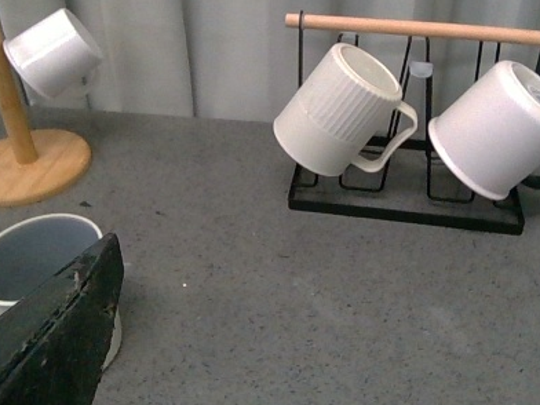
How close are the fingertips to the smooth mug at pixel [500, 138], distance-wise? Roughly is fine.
approximately 38 cm

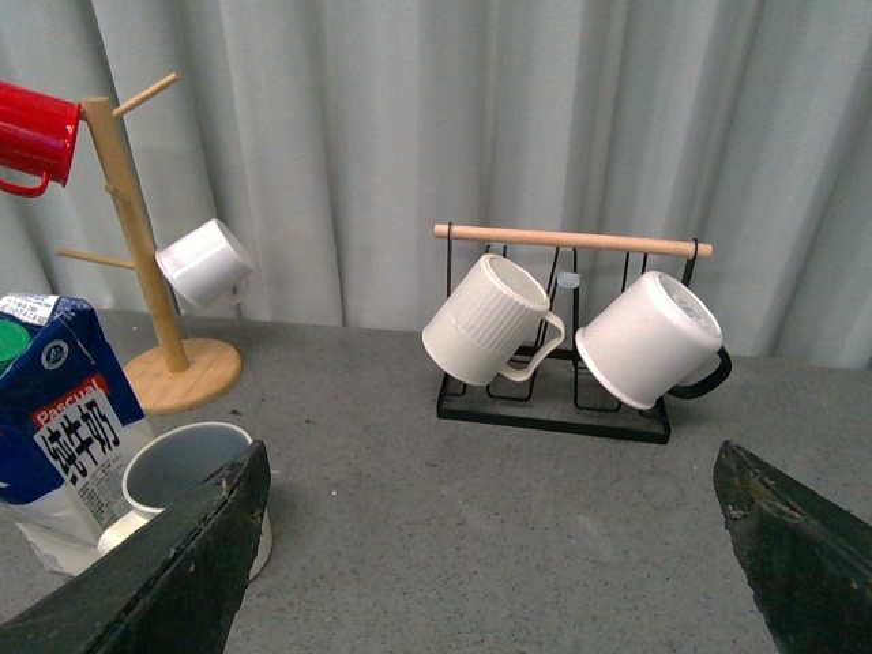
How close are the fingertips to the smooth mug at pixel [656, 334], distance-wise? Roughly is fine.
approximately 37 cm

